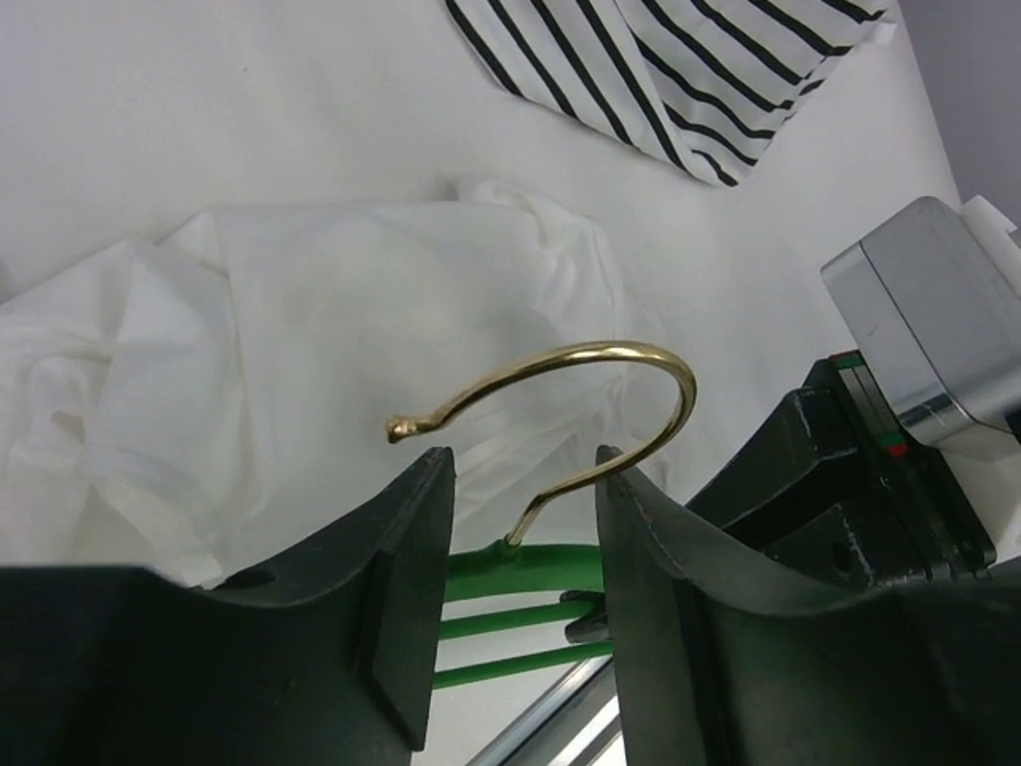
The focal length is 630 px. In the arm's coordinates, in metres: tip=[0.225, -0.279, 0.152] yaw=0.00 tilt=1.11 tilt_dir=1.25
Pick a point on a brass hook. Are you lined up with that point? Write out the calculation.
Brass hook: pixel (626, 461)
Going straight down, the gripper lands at: (375, 468)
Offset right in the image ≈ 0.010 m
Offset up in the image ≈ 0.000 m
Image right, in the arm's axes = (cos(yaw), sin(yaw)) = (cos(0.00), sin(0.00)) = (1.000, 0.000)
Image up, in the arm's axes = (-sin(yaw), cos(yaw)) = (0.000, 1.000)
Move = offset right × image right + offset up × image up = 0.010 × (1.000, 0.000) + 0.000 × (0.000, 1.000) = (0.010, 0.000) m
Goal = tip + move = (0.225, -0.279) + (0.010, 0.000) = (0.235, -0.279) m
Distance to move = √(0.010² + 0.000²) = 0.010 m
Lined up (within 0.02 m)? 0.010 < 0.02, so yes
